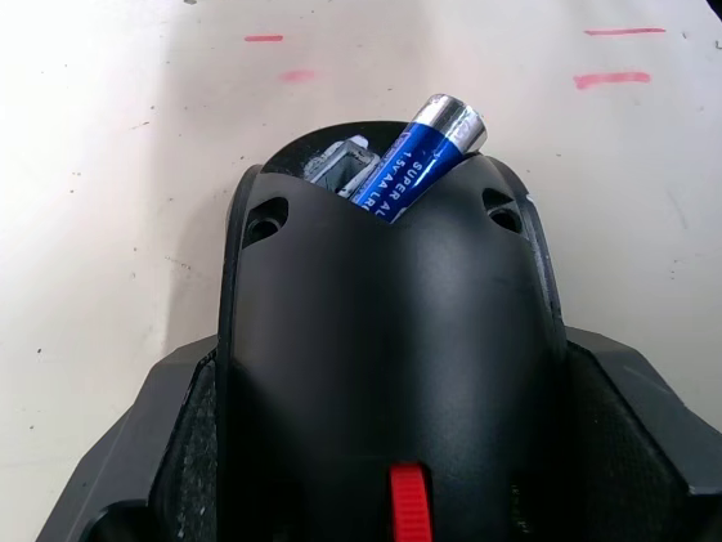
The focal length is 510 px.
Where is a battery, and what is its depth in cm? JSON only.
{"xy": [447, 129], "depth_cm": 9.3}
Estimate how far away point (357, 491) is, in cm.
7.3
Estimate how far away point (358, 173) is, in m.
0.098
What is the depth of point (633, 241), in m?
0.113
